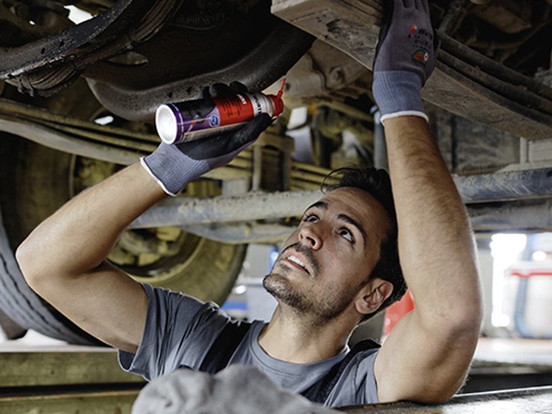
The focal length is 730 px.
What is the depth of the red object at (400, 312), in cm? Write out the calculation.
Endpoints: (409, 291), (384, 339)
Physical span ~ 31.7 cm
Span in the image = sqrt((409 - 384)**2 + (339 - 291)**2) = 54 px
Depth = focal length * physical span / span in the image = 730 * 31.7 / 54 = 428.5 cm
